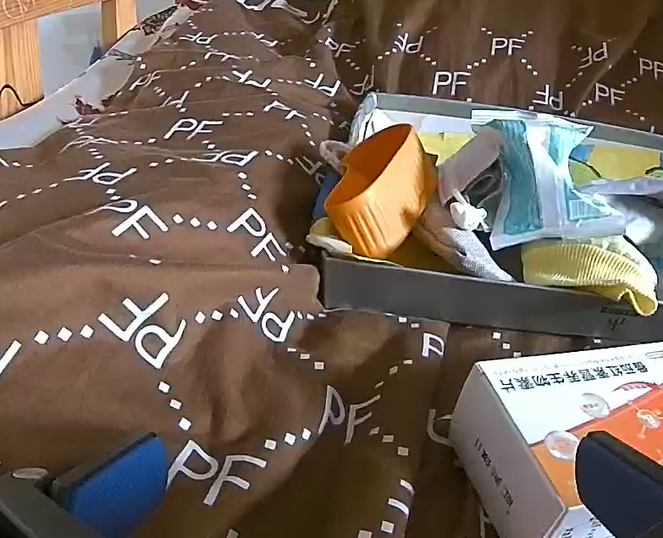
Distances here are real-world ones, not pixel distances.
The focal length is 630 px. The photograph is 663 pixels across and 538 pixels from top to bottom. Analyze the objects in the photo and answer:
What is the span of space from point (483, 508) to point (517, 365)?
0.191 ft

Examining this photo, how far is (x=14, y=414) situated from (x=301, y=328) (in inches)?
6.15

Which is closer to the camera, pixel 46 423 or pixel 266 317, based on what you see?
pixel 46 423

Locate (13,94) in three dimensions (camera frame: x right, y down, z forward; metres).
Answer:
(-0.285, -0.156, 0.501)

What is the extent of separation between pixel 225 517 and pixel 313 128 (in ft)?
1.01

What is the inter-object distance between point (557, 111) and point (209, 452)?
0.47 m

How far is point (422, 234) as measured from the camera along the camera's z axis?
0.35m

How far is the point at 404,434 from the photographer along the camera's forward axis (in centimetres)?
24.3

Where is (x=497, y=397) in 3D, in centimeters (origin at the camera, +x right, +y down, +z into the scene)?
(6.1, 4.7, 22.4)

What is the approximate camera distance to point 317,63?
56.3 cm

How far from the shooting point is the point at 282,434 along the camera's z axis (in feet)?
0.78

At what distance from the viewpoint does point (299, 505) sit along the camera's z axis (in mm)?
216

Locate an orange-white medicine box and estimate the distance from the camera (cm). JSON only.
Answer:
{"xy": [649, 409], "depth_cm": 22.9}

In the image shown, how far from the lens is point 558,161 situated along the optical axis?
330 mm

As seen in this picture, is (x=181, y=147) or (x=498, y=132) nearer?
(x=498, y=132)

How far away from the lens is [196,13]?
642 mm

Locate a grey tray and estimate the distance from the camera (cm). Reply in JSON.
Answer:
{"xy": [533, 304], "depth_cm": 32.7}

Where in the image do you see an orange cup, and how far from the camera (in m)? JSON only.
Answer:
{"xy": [381, 190], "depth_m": 0.332}

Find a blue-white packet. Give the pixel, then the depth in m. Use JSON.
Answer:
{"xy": [533, 184], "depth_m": 0.329}

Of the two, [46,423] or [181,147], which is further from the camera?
[181,147]

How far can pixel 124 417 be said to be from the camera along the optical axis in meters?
0.21
